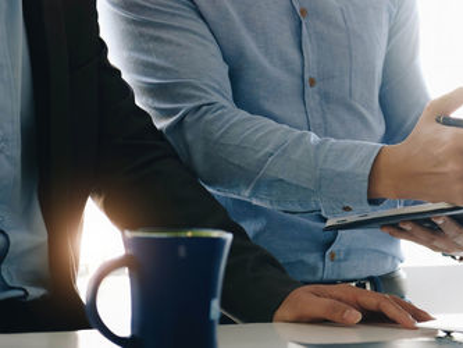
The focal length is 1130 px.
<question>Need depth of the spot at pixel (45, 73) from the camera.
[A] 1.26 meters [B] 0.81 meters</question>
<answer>A</answer>
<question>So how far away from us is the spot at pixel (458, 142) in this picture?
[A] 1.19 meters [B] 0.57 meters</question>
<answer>A</answer>
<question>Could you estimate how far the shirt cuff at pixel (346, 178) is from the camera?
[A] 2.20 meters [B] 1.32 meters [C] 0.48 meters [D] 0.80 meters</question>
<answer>B</answer>
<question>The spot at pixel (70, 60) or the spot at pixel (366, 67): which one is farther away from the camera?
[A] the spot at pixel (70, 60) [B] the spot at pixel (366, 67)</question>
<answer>B</answer>
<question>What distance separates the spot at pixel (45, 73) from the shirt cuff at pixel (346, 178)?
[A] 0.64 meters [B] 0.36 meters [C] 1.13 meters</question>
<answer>B</answer>
